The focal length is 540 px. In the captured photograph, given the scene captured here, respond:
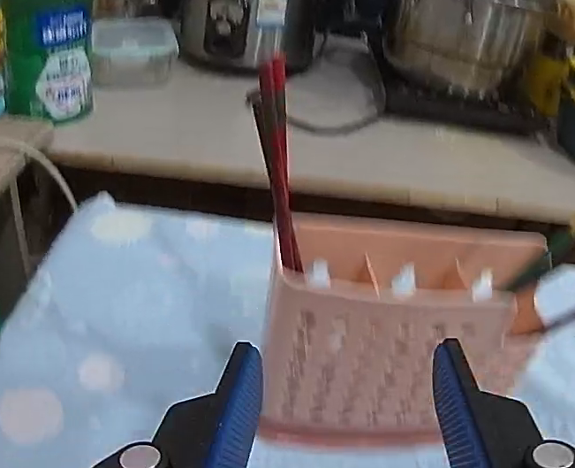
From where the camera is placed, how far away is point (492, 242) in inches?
13.39

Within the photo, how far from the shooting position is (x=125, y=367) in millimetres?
383

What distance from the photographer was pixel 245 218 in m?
0.673

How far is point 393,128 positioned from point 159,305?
0.478m

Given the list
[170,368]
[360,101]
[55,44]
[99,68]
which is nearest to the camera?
[170,368]

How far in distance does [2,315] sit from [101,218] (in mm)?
330

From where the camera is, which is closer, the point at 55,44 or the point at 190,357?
the point at 190,357

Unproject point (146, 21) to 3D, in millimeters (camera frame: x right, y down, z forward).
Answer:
(-251, -362, 870)

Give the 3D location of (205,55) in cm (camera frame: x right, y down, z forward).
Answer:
(-13.8, -28.8, 84.8)

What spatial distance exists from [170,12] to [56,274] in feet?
2.297

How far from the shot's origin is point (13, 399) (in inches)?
13.36

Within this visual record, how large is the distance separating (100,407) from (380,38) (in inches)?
30.22

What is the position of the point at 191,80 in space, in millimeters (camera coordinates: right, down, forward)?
(-158, -244, 845)

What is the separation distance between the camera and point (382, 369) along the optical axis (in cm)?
31.4

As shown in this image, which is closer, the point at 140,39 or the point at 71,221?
the point at 71,221

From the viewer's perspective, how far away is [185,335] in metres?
0.419

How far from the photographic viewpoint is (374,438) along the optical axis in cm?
35.3

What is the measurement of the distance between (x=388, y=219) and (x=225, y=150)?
0.722ft

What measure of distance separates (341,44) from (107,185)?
27.62 inches

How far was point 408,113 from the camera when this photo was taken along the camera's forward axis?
2.666ft

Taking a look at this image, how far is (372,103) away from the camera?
855 millimetres

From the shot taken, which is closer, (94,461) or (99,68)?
(94,461)

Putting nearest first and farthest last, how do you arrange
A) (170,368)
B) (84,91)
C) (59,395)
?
1. (59,395)
2. (170,368)
3. (84,91)
